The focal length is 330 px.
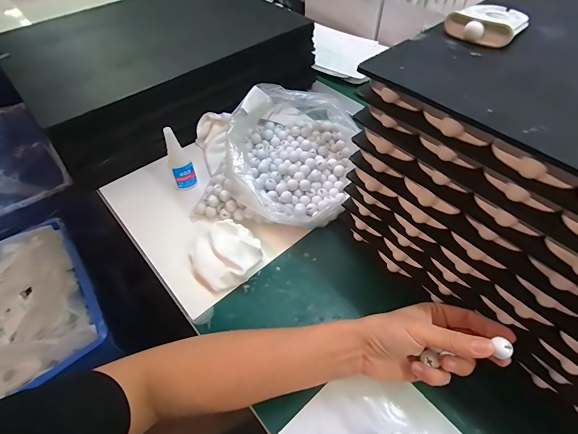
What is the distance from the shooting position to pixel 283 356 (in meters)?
0.306

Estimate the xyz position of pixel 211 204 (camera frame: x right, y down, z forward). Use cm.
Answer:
(-11.2, -1.8, 47.4)

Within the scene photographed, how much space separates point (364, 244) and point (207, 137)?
12.72 inches

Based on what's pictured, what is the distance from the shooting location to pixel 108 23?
61.2cm

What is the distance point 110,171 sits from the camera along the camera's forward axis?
50.9 centimetres

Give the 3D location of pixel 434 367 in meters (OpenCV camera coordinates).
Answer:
(0.132, 0.136, 0.295)

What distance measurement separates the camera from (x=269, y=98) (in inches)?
19.98

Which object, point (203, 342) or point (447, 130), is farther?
point (203, 342)

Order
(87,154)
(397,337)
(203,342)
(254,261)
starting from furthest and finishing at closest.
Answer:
(87,154) → (254,261) → (203,342) → (397,337)

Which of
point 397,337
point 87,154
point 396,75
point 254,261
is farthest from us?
point 87,154

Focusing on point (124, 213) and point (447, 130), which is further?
point (124, 213)

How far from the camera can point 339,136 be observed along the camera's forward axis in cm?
55.5

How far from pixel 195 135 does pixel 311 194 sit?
0.247 m

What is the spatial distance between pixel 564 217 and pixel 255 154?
0.389 m

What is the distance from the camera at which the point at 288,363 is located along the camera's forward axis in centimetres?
30.7

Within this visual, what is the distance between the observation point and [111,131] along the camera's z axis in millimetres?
476

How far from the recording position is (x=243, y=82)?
1.899 feet

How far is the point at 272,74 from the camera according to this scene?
2.022 ft

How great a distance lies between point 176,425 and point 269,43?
2.103ft

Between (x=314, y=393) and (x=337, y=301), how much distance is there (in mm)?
106

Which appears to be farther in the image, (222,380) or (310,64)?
(310,64)

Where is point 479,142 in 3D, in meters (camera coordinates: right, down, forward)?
(0.142, -0.055, 0.244)

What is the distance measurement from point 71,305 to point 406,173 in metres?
0.710
